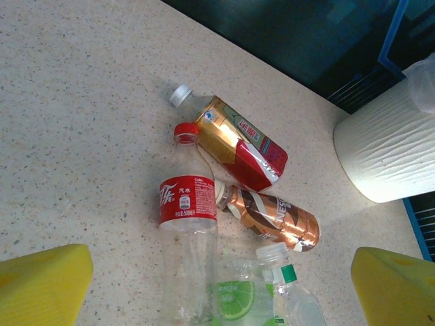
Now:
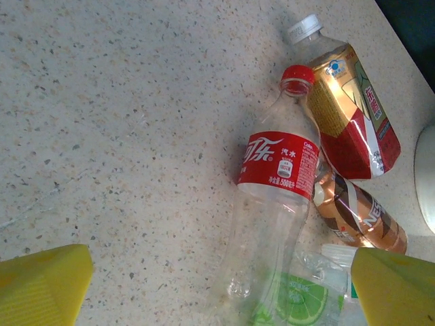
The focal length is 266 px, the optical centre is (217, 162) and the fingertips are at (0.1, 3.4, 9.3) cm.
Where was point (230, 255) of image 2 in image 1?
[173, 285]
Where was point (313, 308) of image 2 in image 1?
[244, 300]
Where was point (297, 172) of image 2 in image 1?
[194, 202]
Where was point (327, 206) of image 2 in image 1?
[246, 218]
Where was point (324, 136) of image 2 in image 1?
[227, 165]
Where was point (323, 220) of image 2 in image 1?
[251, 230]
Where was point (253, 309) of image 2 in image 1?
[210, 323]
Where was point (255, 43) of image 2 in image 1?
[149, 116]
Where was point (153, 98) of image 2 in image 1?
[74, 185]
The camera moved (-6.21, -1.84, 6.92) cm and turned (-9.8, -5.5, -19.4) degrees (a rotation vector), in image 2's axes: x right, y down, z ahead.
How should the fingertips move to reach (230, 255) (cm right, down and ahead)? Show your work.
Match in image 1: (173, 285)
Lens distortion: small
With the camera's turn undone = (173, 285) rotated by (9.8, 5.5, 19.4) degrees = (172, 217)
Shift in x = 172 - 230 = -58 px
Pixels from centre = 172 - 217 = -45 px
Depth = (focal length × move right - pixels from centre × move ahead) / shift = (266 × (-6.21) - (-45) × 6.92) / (-58) = (-1651.86 - (-311.4)) / (-58) = -1340.46 / (-58) = 23.1 cm
Right of the camera = (x - centre x) × depth / focal length = (230 - 217) × 23.1 / 266 = 1.1 cm
Down from the camera = (y - centre y) × depth / focal length = (255 - 162) × 23.1 / 266 = 8.1 cm
From the fingertips = (right, down, depth) - fingertips = (1.1, 8.1, 23.1) - (0.1, 3.4, 9.3) = (1.0, 4.7, 13.8) cm
Is that point where the fingertips would close? no
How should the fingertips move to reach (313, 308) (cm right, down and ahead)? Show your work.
Match in image 1: (244, 300)
Lens distortion: small
With the camera's turn undone = (244, 300) rotated by (9.8, 5.5, 19.4) degrees = (230, 253)
Shift in x = 230 - 313 = -83 px
Pixels from centre = 230 - 217 = 13 px
Depth = (focal length × move right - pixels from centre × move ahead) / shift = (266 × (-6.21) - 13 × 6.92) / (-83) = (-1651.86 - 89.96) / (-83) = -1741.82 / (-83) = 21.0 cm
Right of the camera ≈ 7.7 cm
Down from the camera ≈ 11.7 cm
From the fingertips = (right, down, depth) - fingertips = (7.7, 11.7, 21.0) - (0.1, 3.4, 9.3) = (7.6, 8.3, 11.7) cm
Is that point where the fingertips would close? no
